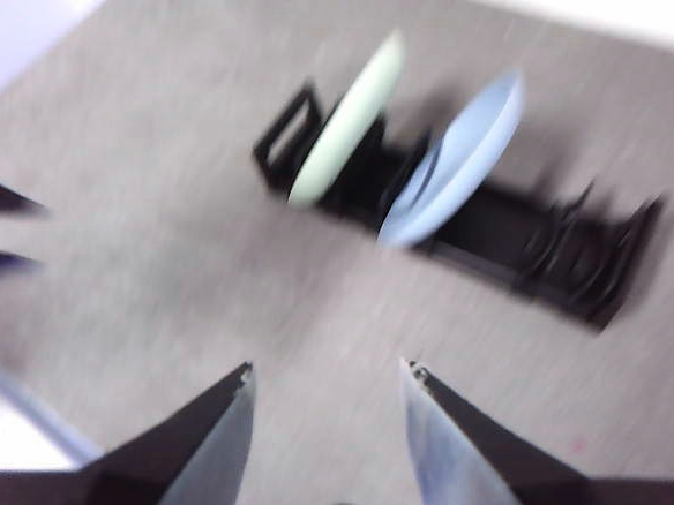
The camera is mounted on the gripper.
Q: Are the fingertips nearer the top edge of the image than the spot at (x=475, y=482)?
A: Yes.
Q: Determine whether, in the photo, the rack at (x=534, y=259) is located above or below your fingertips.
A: Above.
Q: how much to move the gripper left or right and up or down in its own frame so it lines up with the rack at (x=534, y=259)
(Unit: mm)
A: 202 mm right; 105 mm down.
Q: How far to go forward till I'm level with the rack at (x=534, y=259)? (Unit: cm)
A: 38.4 cm.
